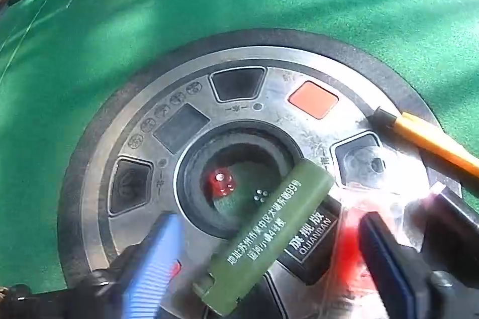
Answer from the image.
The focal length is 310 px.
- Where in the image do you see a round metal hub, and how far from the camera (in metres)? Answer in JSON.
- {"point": [152, 149], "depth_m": 0.17}
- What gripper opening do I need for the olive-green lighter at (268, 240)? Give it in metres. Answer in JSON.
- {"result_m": 0.02}
